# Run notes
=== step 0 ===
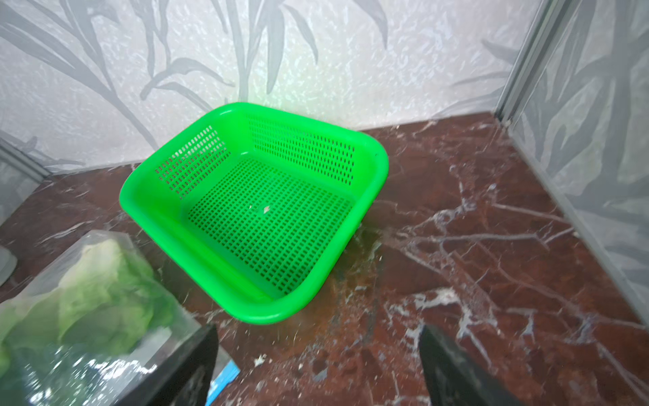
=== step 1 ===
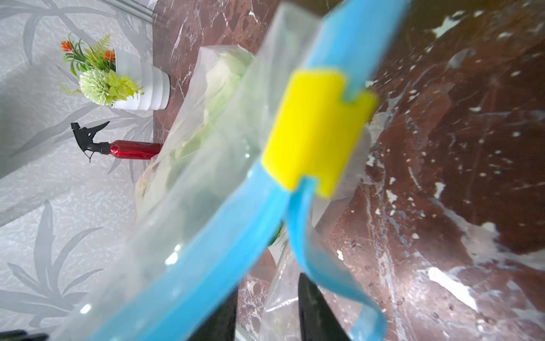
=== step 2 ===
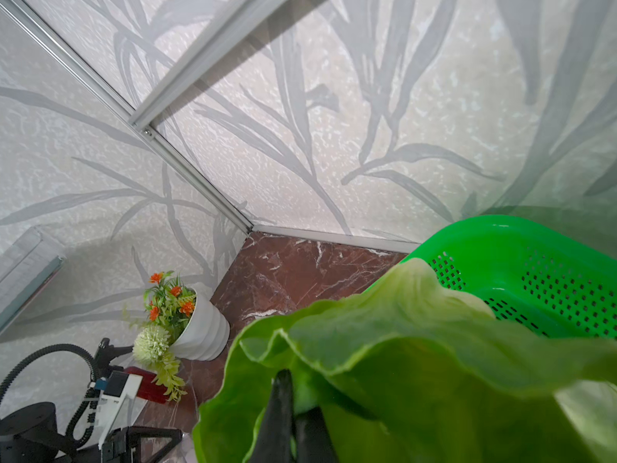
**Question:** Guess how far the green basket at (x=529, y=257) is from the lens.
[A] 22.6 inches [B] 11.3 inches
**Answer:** B

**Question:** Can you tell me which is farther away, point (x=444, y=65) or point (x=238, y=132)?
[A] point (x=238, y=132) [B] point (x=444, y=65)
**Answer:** A

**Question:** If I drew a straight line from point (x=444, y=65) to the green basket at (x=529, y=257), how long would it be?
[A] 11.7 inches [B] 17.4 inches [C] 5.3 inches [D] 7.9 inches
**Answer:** D

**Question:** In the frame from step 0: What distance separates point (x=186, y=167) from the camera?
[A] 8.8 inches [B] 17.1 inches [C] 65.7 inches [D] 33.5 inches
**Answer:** B

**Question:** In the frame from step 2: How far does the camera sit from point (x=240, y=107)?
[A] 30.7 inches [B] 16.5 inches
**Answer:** B

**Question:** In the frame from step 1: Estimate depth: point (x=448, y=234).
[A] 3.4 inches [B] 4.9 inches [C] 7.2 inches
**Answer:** B

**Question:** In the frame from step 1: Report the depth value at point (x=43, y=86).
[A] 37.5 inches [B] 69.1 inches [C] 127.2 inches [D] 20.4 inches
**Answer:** D

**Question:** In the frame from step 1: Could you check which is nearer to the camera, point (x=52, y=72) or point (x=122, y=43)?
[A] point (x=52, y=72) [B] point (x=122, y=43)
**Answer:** A

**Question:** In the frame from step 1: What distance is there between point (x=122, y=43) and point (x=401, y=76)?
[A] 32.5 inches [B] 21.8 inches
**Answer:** A

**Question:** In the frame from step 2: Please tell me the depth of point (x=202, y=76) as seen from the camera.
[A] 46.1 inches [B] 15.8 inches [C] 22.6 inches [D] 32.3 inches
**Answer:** B

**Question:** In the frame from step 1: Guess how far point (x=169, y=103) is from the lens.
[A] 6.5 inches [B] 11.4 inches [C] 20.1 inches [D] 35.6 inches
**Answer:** C

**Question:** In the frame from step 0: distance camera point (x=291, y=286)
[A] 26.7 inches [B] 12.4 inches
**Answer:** B

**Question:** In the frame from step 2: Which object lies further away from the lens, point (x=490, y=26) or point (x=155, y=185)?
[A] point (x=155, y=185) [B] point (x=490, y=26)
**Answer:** A

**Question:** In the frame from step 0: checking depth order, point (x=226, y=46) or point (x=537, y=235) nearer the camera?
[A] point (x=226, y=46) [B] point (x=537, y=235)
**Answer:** B

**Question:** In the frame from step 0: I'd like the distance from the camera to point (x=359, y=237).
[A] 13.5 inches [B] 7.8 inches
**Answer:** A

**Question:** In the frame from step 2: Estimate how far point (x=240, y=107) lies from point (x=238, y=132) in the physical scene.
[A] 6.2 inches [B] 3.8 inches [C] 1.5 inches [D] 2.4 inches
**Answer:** D

